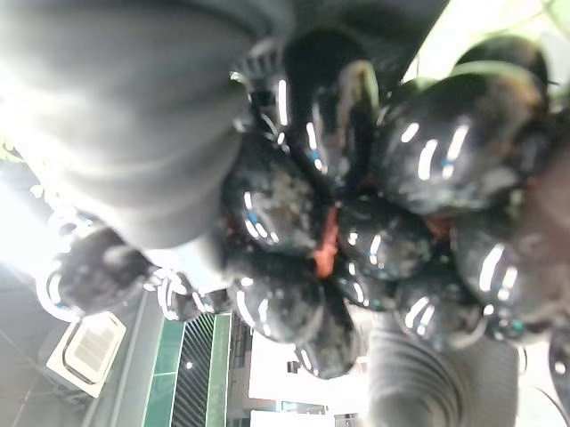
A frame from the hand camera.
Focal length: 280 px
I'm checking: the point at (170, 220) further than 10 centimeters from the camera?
No
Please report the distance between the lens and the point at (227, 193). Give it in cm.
7
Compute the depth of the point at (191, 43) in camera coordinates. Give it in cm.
5
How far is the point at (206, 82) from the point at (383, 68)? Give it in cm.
5
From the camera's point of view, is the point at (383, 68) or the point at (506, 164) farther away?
point at (383, 68)
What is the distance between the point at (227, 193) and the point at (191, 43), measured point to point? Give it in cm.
3
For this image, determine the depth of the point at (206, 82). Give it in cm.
5
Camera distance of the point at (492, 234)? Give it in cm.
6
